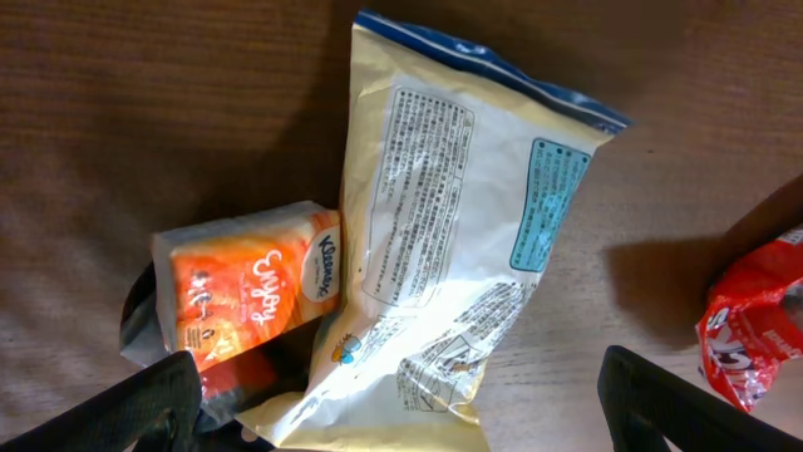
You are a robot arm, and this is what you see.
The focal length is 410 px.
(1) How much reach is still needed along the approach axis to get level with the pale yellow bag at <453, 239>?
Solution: Approx. 7.5 centimeters.
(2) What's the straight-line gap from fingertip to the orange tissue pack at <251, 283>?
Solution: Approximately 8.5 centimeters.
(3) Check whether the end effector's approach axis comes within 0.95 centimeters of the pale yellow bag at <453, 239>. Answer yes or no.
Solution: No.
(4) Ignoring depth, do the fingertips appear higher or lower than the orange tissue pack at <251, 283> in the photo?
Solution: Lower.
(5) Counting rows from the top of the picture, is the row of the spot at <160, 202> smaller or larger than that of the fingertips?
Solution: Smaller.
